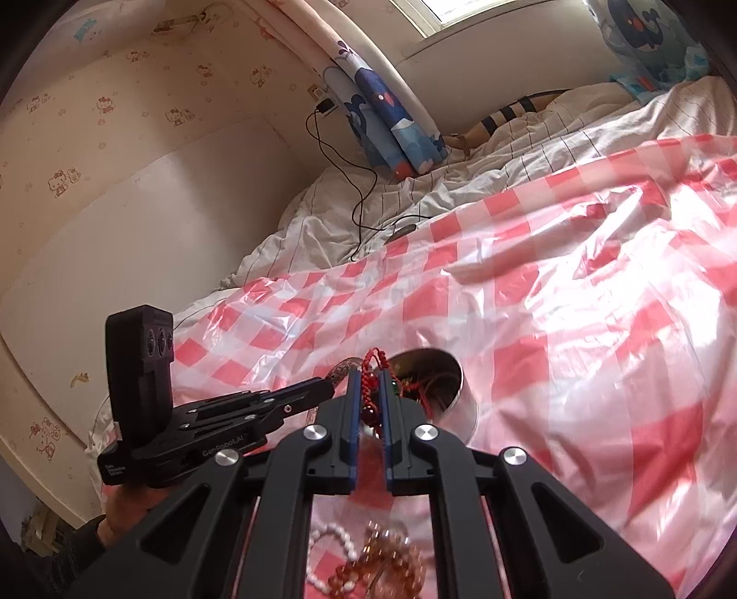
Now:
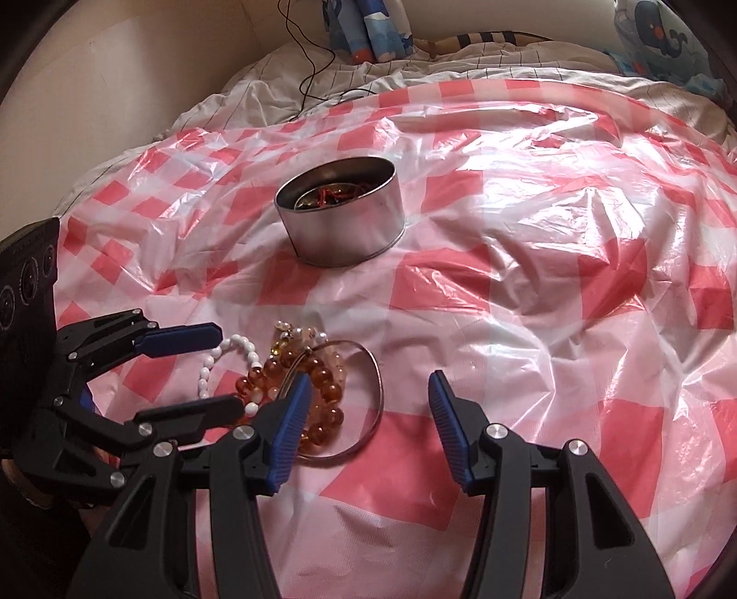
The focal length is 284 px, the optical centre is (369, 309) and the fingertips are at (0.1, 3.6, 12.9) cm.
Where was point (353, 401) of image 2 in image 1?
[429, 588]
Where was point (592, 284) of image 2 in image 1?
[644, 474]
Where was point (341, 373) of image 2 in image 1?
[422, 571]
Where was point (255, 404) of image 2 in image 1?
[352, 583]
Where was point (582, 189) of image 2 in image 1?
[644, 341]
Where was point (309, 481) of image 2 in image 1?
out of view
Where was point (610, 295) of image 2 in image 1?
[658, 480]
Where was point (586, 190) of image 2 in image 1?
[648, 343]
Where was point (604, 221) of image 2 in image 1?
[663, 388]
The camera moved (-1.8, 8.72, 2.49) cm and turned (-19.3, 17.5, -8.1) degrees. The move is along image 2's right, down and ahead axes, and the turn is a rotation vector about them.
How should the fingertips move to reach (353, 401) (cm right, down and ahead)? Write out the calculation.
Same point in image 1: (429, 588)
Lens distortion: too large to triangulate
Depth by eye ≈ 14.0 cm
Right of the camera ≈ -0.9 cm
Down from the camera ≈ 4.7 cm
From the fingertips = (right, down, depth) - fingertips = (-0.9, 4.7, 14.0) - (0.1, 3.6, 12.9) = (-1.0, 1.1, 1.1) cm
Between the fingers? maybe
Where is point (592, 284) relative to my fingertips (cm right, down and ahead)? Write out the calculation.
Same point in image 1: (644, 474)
Lens distortion: too large to triangulate
Depth by eye ≈ 12.4 cm
Right of the camera ≈ 12.6 cm
Down from the camera ≈ -1.4 cm
From the fingertips = (right, down, depth) - fingertips = (12.6, -1.4, 12.4) - (0.1, 3.6, 12.9) = (12.5, -5.0, -0.5) cm
Between the fingers? no
